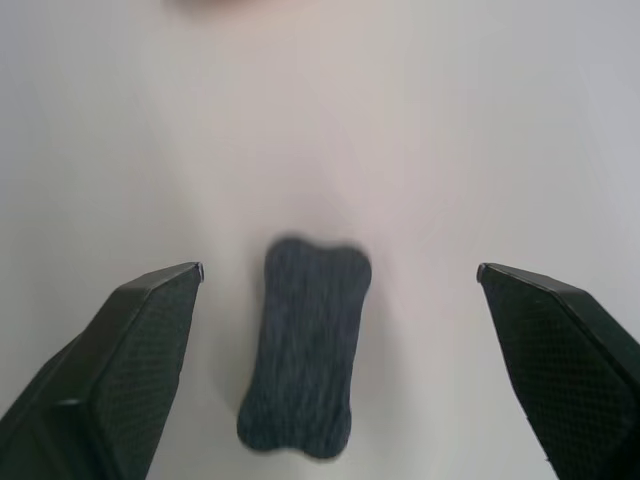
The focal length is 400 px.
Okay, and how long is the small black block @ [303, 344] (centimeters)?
Looks like 6.5 centimeters.

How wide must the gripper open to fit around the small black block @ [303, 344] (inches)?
Best guess: 1.2 inches.

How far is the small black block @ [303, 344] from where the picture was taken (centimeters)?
About 12.5 centimeters from the camera.

